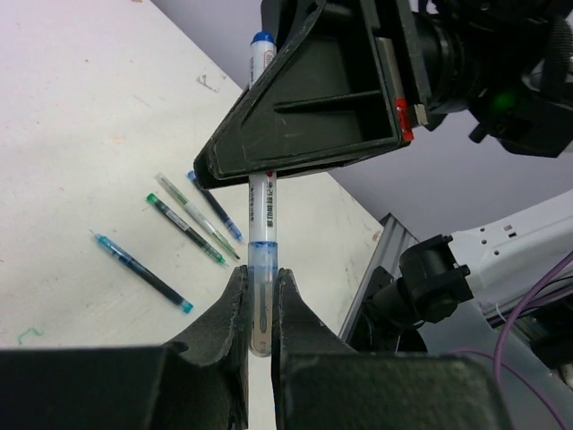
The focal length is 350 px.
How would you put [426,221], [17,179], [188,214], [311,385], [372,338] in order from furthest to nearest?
[426,221], [372,338], [188,214], [17,179], [311,385]

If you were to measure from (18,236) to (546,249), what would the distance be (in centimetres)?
51.9

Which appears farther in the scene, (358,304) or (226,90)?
(226,90)

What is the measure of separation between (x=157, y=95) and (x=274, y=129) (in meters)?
0.474

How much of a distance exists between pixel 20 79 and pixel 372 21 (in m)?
0.434

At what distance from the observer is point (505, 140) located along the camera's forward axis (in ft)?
0.726

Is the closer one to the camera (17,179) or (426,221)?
(17,179)

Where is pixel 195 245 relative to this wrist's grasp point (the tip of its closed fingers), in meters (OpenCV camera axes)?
(-0.103, 0.008, 0.254)

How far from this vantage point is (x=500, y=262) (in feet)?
1.271

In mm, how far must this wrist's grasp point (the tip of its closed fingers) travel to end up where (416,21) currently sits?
139

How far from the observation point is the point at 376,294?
499 mm

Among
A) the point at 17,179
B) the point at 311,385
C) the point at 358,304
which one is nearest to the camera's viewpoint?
the point at 311,385

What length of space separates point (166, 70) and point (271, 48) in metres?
0.524

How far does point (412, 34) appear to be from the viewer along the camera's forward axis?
0.151 metres

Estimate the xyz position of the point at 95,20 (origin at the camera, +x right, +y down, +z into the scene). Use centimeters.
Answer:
(-31.9, -32.0, 55.9)

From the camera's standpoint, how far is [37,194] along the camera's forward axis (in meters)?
0.326

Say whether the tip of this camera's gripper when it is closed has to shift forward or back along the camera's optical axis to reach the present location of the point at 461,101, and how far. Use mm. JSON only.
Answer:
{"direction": "forward", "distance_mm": 60}

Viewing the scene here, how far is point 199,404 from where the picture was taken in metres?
0.042

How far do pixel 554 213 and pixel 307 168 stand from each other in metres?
0.358

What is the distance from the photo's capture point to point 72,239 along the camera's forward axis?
1.051 ft

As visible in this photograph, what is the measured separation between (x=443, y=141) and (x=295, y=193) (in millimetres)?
307

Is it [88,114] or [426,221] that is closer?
[88,114]

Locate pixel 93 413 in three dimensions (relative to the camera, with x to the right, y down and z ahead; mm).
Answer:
(-17, 17, 29)

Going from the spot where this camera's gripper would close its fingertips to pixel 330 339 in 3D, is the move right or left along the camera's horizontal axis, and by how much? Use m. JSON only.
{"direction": "right", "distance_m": 0.017}

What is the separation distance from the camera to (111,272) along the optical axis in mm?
323

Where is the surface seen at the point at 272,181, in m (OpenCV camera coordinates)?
(-0.008, -0.014, 0.136)

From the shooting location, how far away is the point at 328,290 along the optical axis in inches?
19.48
